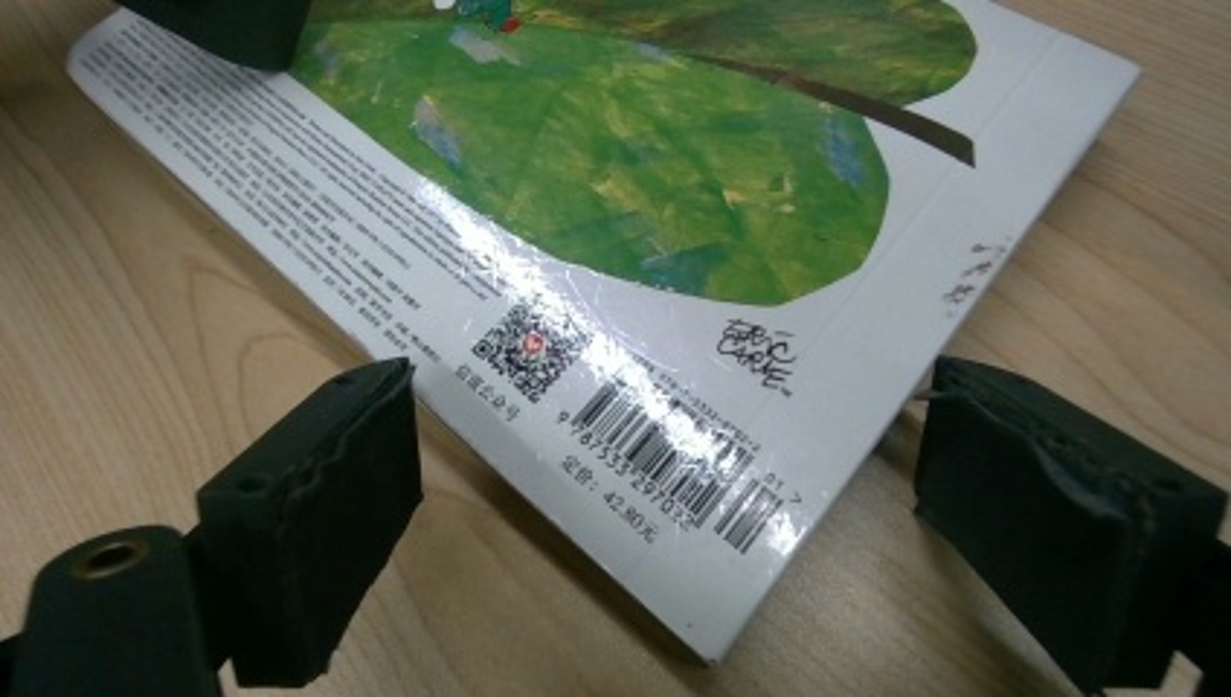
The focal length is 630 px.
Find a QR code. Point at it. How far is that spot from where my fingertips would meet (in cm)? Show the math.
Where the fingertips would meet: pixel (663, 385), depth: about 11.2 cm
QR code: pixel (532, 344), depth: about 8.8 cm
Ahead = object depth - fingertip depth = 8.8 - 11.2 = -2.4 cm
Right of the fingertips: about -2.0 cm
Down from the fingertips: about -0.7 cm
Total distance = sqrt(ahead^2 + right^2 + down^2) = sqrt((-2.4)^2 + (-2.0)^2 + (-0.7)^2) = 3.2 cm
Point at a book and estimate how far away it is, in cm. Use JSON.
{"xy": [669, 216], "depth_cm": 9.3}
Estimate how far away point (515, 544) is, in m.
0.11
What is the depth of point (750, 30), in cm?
11.0
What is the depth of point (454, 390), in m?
0.09
